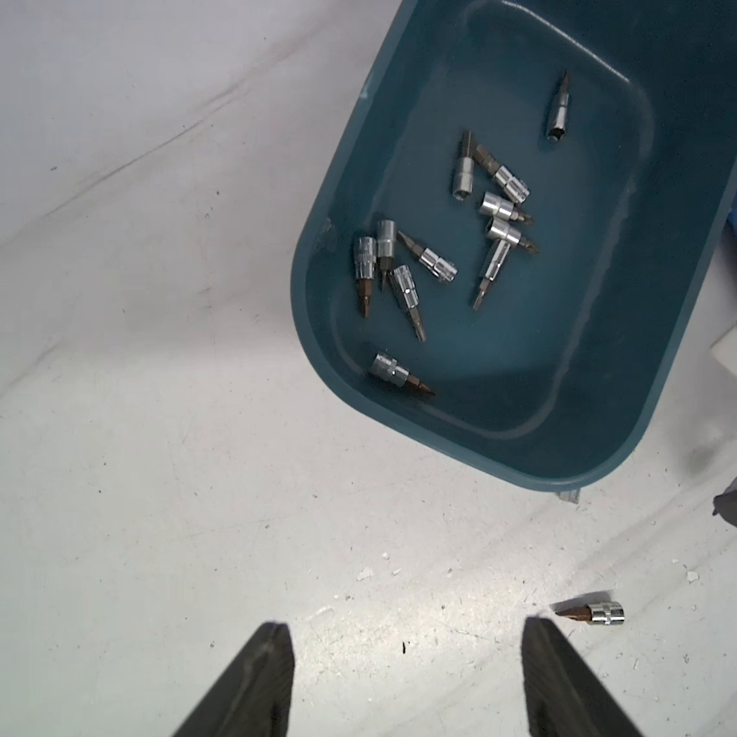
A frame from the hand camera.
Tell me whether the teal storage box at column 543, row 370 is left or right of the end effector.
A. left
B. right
B. right
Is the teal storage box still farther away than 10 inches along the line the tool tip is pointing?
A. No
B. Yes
A. No
